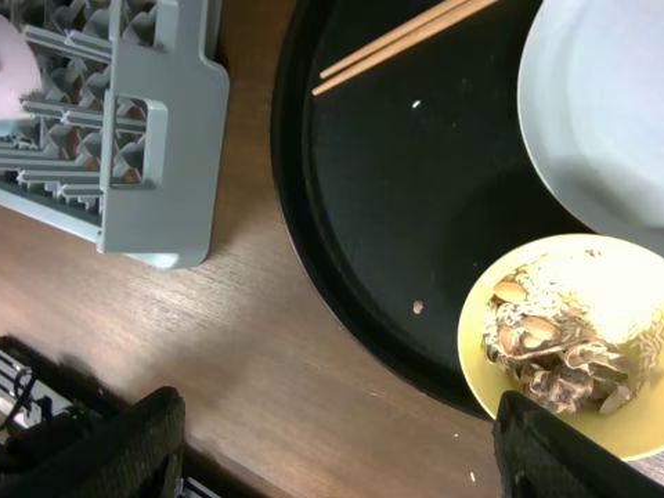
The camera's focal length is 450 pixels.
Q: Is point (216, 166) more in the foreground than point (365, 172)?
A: No
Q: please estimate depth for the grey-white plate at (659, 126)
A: Around 23.6 cm
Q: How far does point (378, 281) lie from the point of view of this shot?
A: Around 32.6 cm
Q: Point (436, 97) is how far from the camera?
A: Around 29.2 cm
